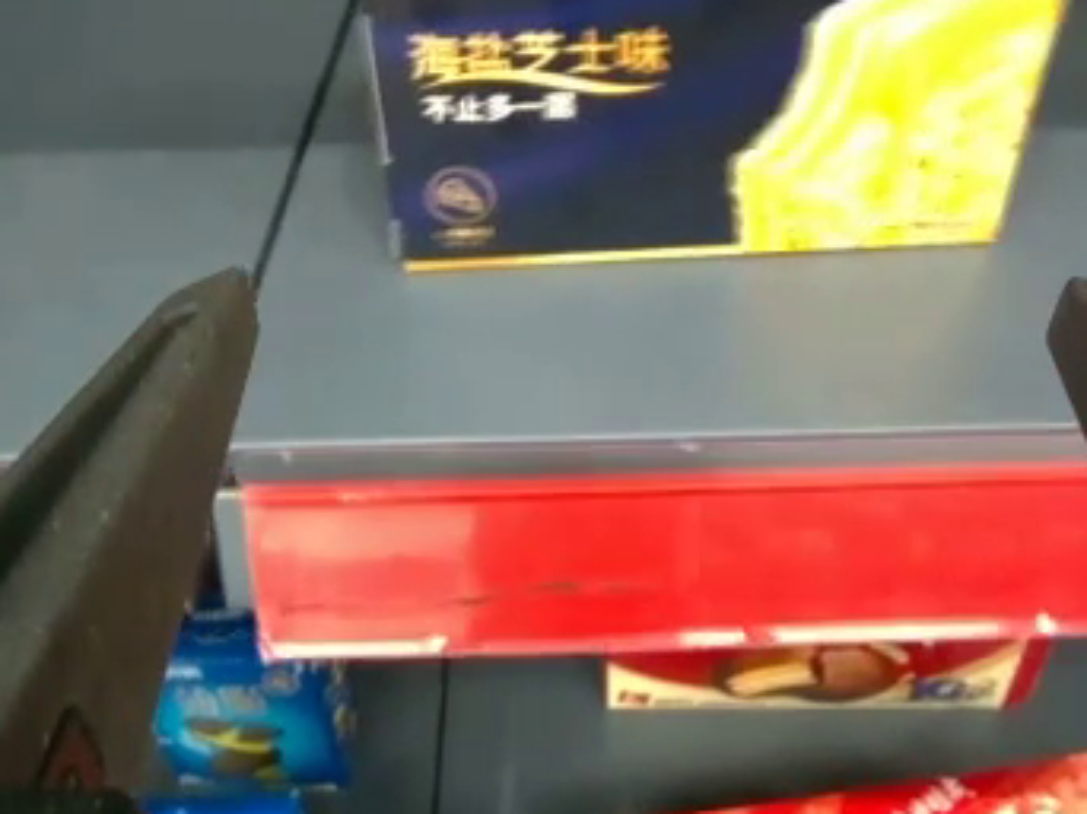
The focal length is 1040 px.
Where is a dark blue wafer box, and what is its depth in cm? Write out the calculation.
Pixel: (735, 39)
Opposite edges: (368, 36), (1069, 2)
Apparent size = sqrt((1069 - 368)^2 + (36 - 2)^2) = 702 px
Physical size ≈ 16.4 cm
Distance from the camera = focal length * physical size / apparent size = 1040 * 16.4 / 702 = 24.3 cm
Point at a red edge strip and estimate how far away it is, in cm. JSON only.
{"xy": [688, 548], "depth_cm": 23.4}
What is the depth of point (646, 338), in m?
0.26
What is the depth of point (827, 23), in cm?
24.4
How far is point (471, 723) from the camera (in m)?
0.61
